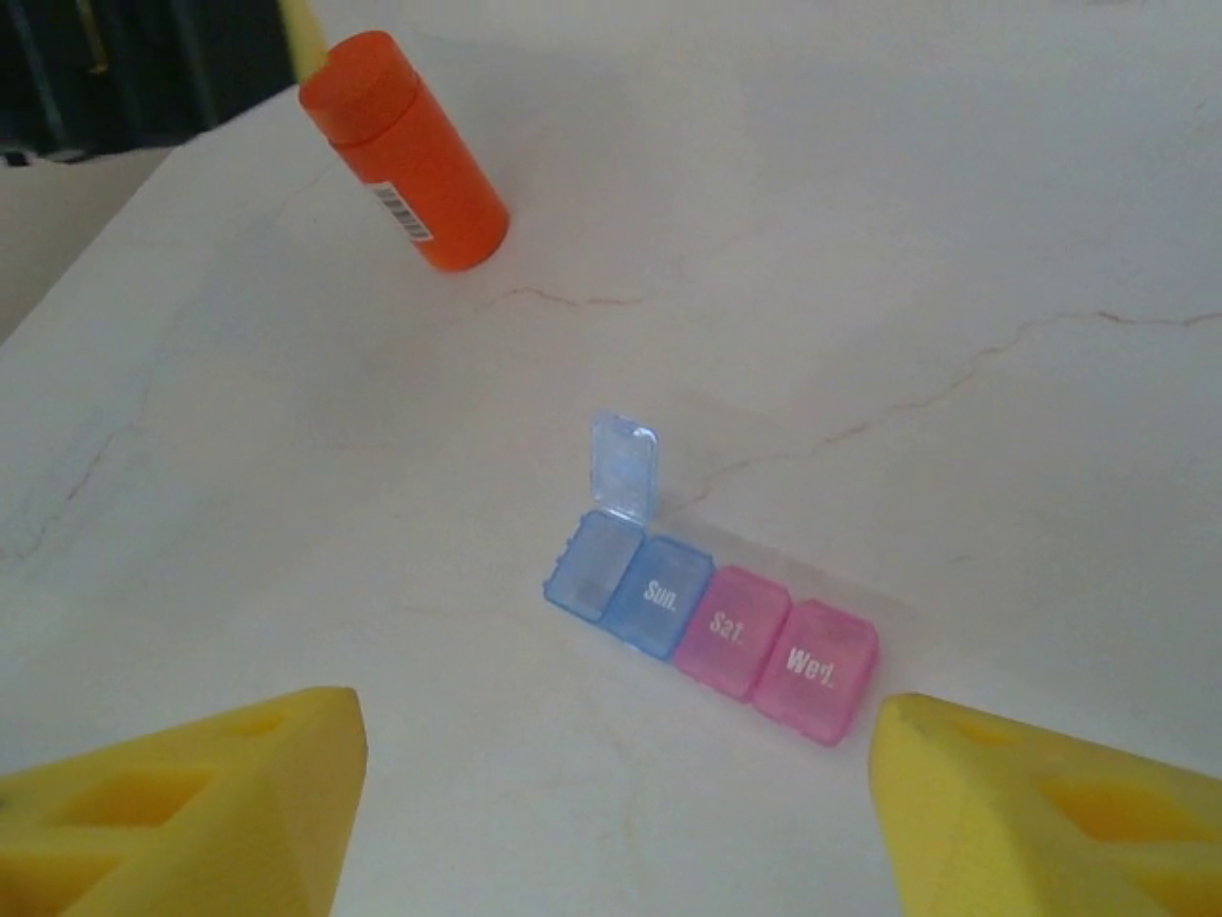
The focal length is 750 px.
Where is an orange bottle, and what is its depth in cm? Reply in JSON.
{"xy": [367, 100], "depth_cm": 31.6}
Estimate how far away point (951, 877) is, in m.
0.07
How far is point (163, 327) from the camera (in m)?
0.48
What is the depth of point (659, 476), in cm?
30.5
